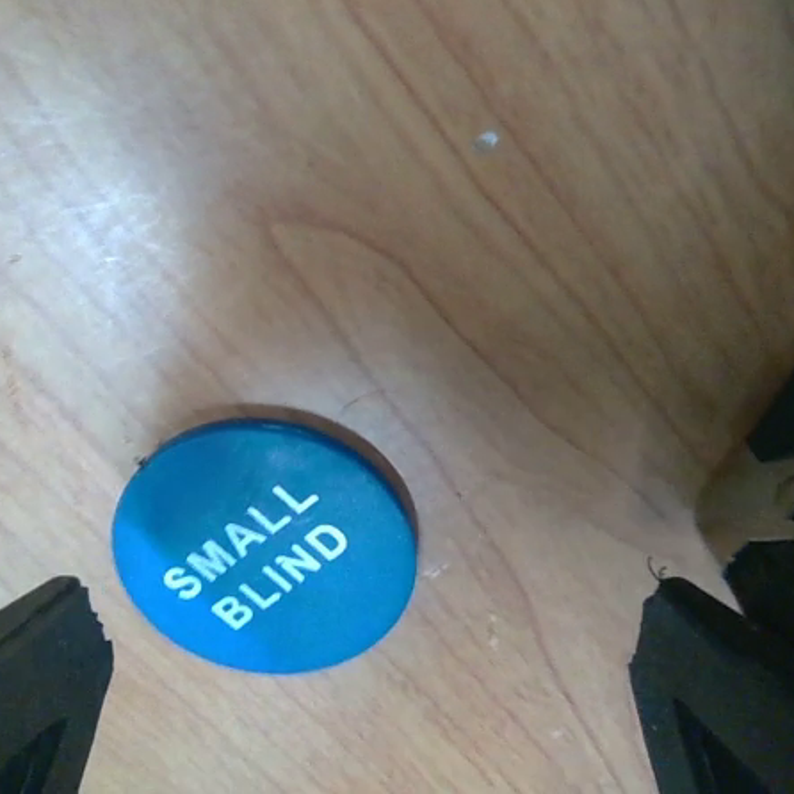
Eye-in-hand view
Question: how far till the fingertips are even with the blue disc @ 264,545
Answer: Approximately 1.4 centimeters.

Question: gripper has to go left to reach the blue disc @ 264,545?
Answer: Yes.

